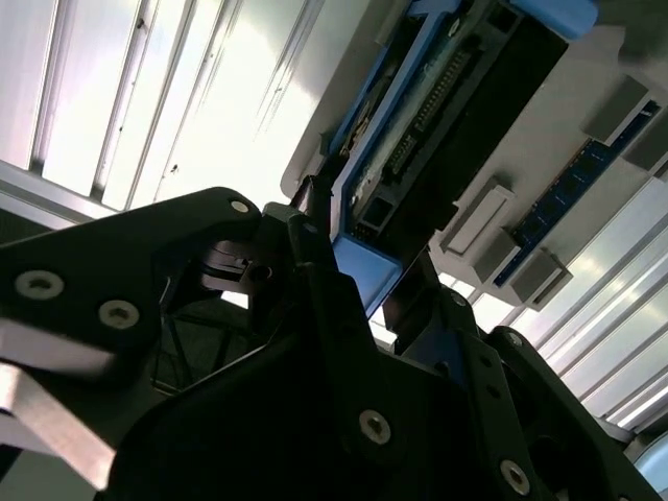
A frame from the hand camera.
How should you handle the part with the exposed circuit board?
Gently, without touching the electronics
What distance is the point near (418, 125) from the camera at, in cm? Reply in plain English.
It's about 10.7 cm away.
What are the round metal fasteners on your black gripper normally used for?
Holding its parts together
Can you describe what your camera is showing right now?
A black gripper is at a blue-framed part with exposed electronics, beside a grey holder with a blue circuit board in it, above ridged metallic surfaces.
